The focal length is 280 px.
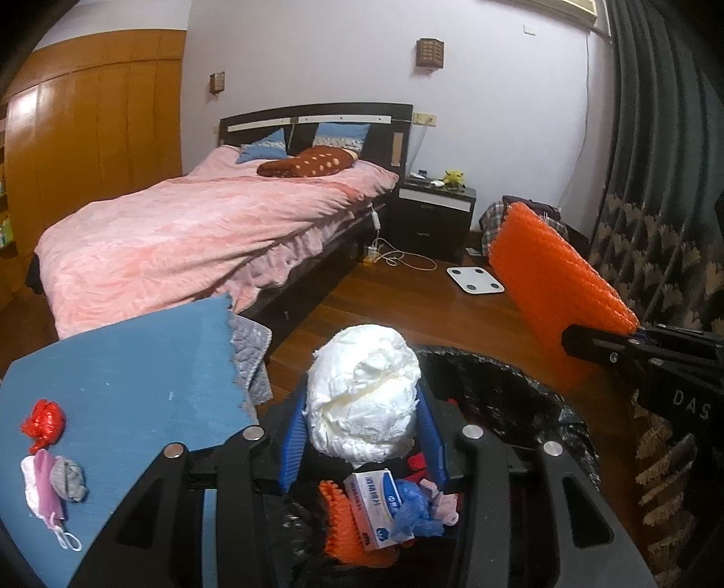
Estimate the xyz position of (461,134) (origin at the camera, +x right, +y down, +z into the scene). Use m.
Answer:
(0.696, -1.225, 1.578)

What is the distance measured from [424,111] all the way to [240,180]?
52.78 inches

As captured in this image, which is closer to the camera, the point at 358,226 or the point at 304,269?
the point at 304,269

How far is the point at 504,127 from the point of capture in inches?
56.34

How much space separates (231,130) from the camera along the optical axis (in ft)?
6.91

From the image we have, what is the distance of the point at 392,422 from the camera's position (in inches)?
3.81

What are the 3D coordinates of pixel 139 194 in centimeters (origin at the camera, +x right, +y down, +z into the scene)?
(-142.6, -73.1, 123.6)

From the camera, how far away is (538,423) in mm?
263

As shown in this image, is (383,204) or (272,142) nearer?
(383,204)

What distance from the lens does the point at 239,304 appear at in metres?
0.78

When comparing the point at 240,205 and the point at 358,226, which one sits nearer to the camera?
the point at 240,205

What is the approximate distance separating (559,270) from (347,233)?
4.199ft

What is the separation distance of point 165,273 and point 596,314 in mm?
757

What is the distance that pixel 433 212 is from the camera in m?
1.61

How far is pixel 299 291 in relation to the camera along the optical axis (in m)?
1.06

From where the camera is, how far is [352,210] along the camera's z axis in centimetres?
135.9

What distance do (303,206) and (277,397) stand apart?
698 millimetres
